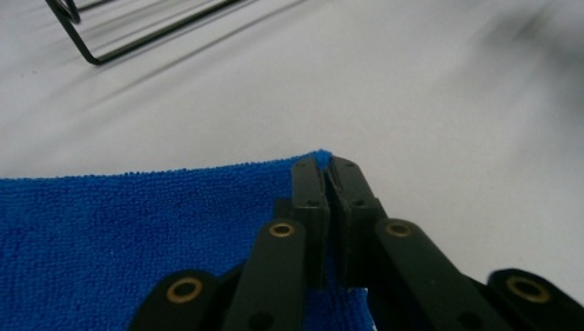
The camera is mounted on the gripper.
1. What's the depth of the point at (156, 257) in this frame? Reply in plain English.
The range from the camera to the point at (156, 257) is 11.2 cm.
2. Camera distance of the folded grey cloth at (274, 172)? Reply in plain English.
This photo doesn't show any folded grey cloth.
